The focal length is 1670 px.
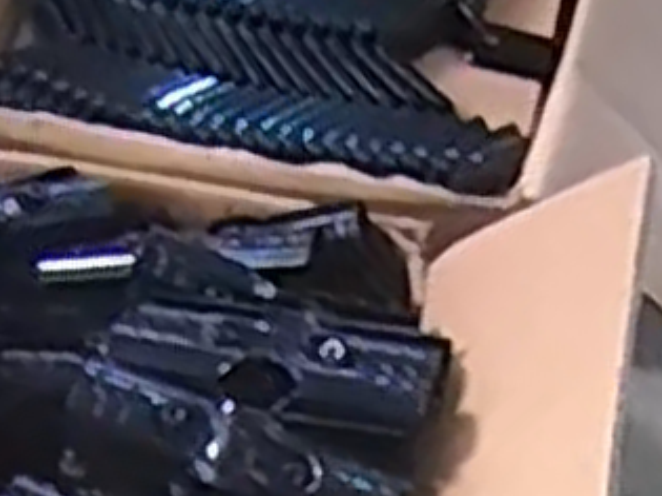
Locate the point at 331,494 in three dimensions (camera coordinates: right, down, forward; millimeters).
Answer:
(0, 94, 630)

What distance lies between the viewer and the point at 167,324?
0.70m

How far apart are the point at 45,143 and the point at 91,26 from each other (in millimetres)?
135

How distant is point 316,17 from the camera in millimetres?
946

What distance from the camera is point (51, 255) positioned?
76.1 cm

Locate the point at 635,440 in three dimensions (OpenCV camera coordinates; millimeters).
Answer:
(157, 99, 854)

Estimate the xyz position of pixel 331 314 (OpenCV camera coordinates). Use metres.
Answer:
(0.000, 0.028, 0.711)

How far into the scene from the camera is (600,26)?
842 millimetres

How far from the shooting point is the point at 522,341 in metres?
0.66

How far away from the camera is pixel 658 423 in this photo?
859 mm

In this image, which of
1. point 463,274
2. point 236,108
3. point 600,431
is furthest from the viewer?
point 236,108

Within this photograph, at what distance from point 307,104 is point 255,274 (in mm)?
211

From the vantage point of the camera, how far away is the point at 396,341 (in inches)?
27.68

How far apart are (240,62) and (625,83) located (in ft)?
0.71

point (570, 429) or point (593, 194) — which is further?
point (593, 194)

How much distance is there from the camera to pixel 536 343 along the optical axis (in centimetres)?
65.2

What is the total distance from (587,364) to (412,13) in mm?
377

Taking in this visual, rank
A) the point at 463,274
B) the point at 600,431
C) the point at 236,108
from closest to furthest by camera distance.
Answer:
the point at 600,431 → the point at 463,274 → the point at 236,108

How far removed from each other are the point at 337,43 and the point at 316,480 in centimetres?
36.9

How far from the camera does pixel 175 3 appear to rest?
93.9cm

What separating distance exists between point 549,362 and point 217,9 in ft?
1.25

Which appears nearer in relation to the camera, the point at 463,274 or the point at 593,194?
the point at 593,194
